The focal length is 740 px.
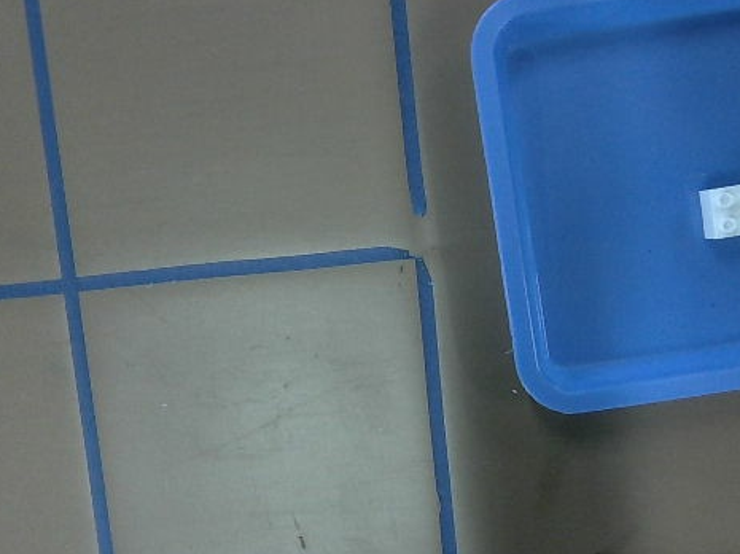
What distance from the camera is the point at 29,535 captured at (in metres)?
0.540

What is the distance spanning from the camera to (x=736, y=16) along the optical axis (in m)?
0.469

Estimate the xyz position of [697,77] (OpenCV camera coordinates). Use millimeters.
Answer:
(216, -132, 474)

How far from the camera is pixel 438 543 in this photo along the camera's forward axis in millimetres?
512

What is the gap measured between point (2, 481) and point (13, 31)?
312 mm

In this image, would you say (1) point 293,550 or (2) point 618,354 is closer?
(2) point 618,354

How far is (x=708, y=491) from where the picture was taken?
49.1cm

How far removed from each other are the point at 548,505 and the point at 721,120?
28.7 centimetres

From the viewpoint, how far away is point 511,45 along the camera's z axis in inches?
18.86

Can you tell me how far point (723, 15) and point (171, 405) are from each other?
0.456 metres

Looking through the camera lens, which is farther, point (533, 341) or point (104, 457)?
point (104, 457)

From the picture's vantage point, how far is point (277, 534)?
0.523 metres

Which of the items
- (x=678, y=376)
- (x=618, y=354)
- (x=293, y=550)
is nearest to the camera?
(x=678, y=376)

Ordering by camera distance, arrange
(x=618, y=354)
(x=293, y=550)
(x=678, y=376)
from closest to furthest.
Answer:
(x=678, y=376) < (x=618, y=354) < (x=293, y=550)

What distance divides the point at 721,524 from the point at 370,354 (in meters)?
0.273

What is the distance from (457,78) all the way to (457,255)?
11.8cm

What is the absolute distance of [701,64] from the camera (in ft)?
1.553

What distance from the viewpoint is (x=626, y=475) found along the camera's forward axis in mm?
496

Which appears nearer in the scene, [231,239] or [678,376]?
[678,376]

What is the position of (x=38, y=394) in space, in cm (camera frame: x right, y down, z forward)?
(-23.1, 8.2, 53.2)

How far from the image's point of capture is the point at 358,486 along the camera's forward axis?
0.515 m

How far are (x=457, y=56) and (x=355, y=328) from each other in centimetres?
19.5

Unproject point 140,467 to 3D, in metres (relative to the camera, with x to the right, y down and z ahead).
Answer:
(-0.161, 0.134, 0.529)
